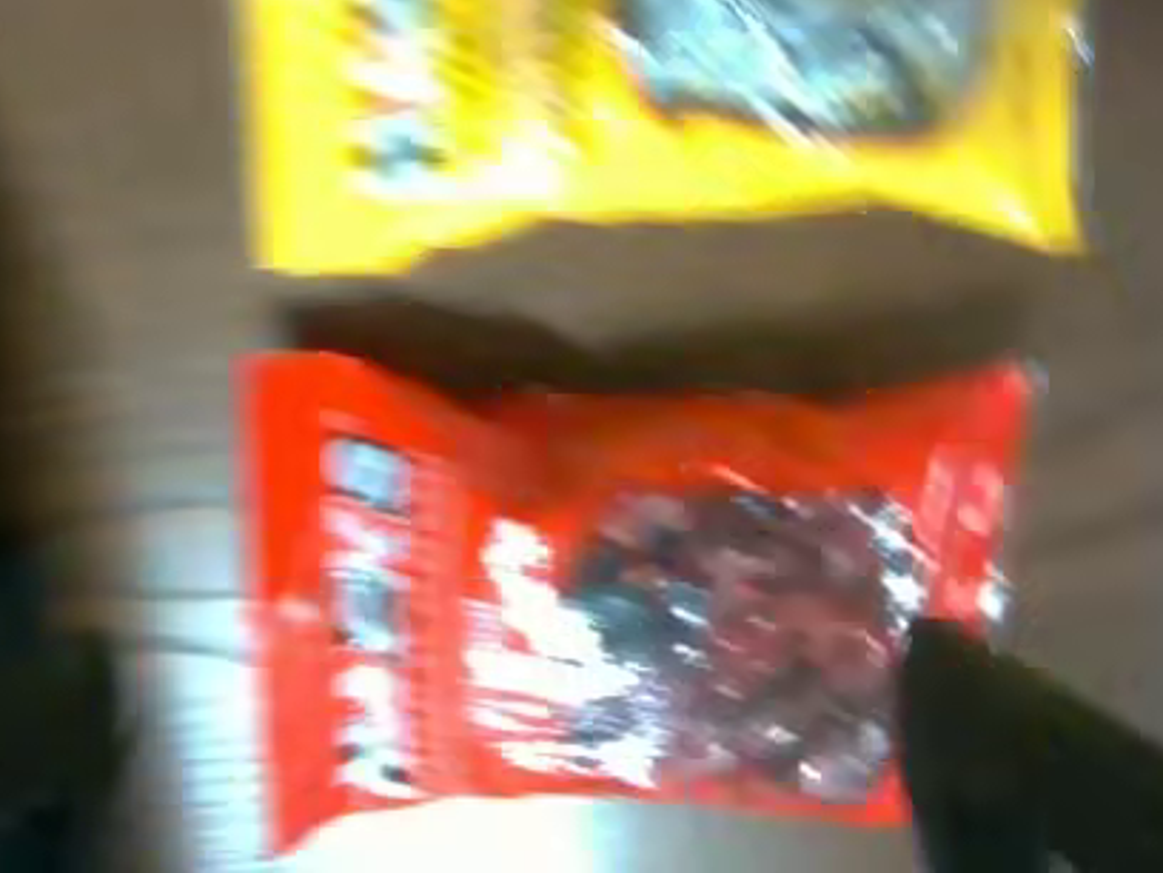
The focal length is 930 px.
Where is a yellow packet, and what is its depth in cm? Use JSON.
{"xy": [588, 32], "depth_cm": 17.5}
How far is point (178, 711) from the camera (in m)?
0.246
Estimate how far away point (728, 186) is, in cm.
18.9
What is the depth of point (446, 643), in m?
0.200
